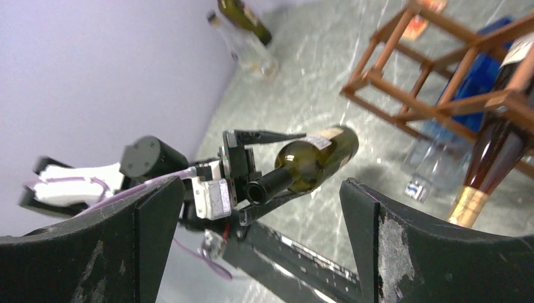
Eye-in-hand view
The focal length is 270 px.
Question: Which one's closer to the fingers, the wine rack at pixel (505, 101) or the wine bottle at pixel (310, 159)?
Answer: Of the wine rack at pixel (505, 101) and the wine bottle at pixel (310, 159), the manipulator's fingertips sit nearer to the wine bottle.

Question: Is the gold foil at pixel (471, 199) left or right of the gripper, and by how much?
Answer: Compared with the fingertips, the gold foil at pixel (471, 199) sits off to the side by 0.249 m right.

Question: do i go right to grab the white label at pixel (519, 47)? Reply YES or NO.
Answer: YES

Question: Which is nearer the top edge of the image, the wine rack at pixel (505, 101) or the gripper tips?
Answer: The wine rack at pixel (505, 101) is nearer the top of the image than the gripper tips.

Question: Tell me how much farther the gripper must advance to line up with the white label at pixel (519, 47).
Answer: Projected onto the approach axis, the distance from the fingertips to the white label at pixel (519, 47) comes to 0.222 m.

